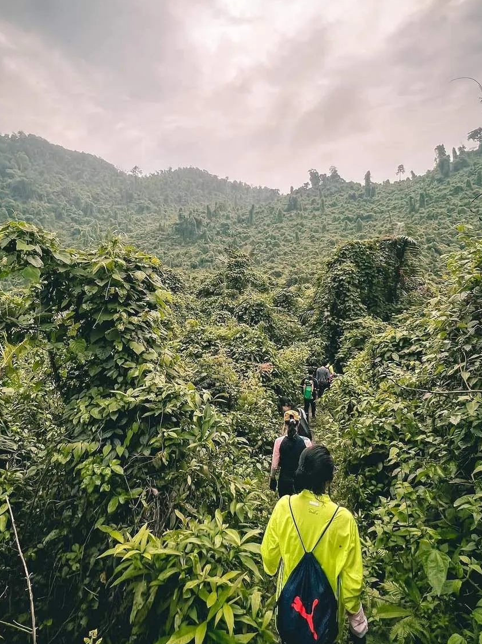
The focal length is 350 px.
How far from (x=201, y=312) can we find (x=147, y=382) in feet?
42.7

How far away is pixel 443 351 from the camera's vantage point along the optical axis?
3.80m

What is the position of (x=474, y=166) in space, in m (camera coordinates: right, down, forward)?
(38.44, -25.97, 55.83)

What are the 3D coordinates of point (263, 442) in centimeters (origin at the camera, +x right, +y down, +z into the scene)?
(41, 216, 681)

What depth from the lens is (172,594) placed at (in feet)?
8.23

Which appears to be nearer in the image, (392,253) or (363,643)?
(363,643)

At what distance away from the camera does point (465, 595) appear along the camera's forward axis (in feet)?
8.02

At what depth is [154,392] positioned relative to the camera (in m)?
3.27

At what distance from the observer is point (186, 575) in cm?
242

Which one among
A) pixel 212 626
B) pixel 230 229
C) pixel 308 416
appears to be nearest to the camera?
pixel 212 626

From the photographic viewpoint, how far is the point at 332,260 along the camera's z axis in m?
15.4

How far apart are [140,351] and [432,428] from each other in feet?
10.1

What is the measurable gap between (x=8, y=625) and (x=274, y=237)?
48.9 m

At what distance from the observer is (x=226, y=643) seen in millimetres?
2230

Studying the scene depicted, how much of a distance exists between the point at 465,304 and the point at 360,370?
4544 mm

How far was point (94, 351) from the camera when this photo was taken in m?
3.60

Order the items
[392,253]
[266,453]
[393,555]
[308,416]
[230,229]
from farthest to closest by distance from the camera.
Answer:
1. [230,229]
2. [392,253]
3. [308,416]
4. [266,453]
5. [393,555]

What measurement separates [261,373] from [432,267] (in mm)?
14446

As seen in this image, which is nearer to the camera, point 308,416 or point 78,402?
point 78,402

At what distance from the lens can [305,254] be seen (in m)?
37.8

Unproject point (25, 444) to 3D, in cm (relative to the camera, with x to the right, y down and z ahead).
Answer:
(-215, 118, 358)

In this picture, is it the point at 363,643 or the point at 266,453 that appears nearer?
the point at 363,643

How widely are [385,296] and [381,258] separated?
1627mm
